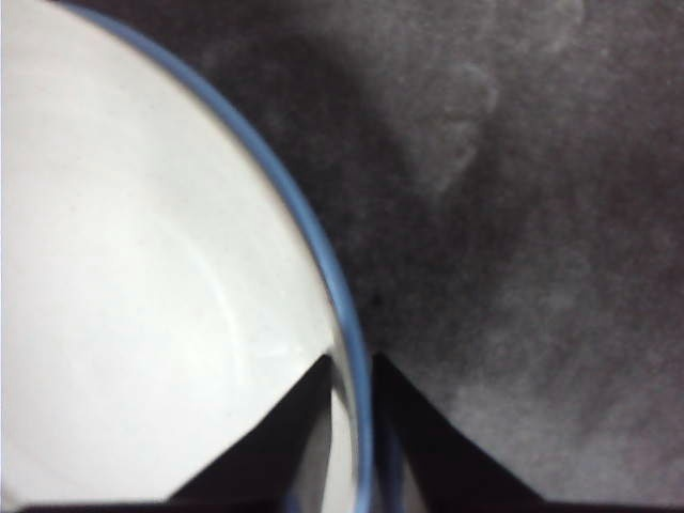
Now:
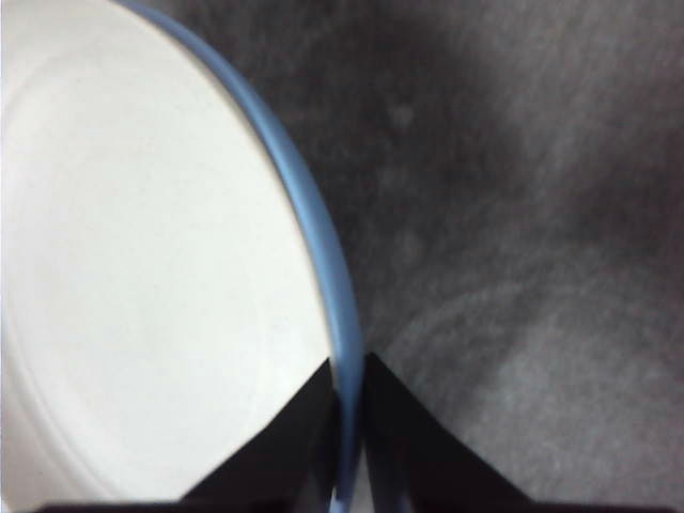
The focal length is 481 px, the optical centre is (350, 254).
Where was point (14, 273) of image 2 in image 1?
out of view
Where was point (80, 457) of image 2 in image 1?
out of view
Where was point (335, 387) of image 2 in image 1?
on the gripper
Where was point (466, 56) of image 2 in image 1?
out of view
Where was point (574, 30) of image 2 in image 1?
out of view
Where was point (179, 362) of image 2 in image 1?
out of view
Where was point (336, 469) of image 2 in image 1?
on the gripper
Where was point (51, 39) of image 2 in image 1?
out of view
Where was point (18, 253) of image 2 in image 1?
out of view
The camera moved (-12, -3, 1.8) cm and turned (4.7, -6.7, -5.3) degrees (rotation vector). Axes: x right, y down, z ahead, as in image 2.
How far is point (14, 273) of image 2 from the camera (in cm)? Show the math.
In image 1: out of view, so can't triangulate
Depth ≈ 19.3 cm
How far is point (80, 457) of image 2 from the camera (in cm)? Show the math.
In image 1: out of view, so can't triangulate
Depth ≈ 19.9 cm
